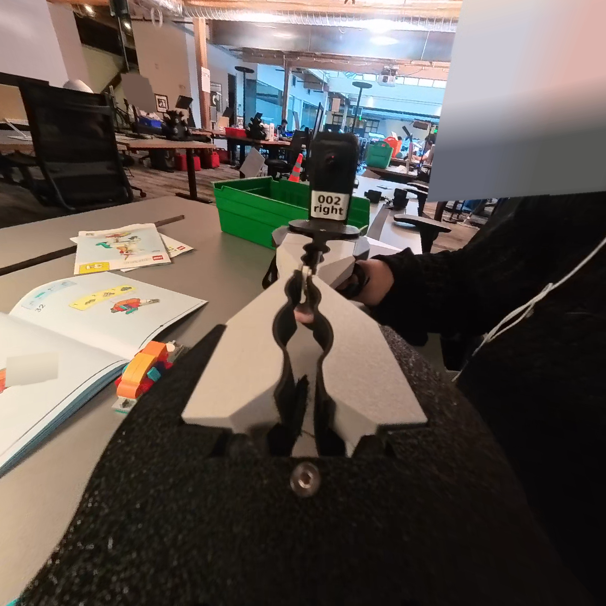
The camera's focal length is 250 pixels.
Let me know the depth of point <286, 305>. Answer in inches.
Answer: 4.2 inches
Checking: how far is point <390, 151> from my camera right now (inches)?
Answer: 138.2 inches
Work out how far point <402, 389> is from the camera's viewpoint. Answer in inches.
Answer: 2.8 inches
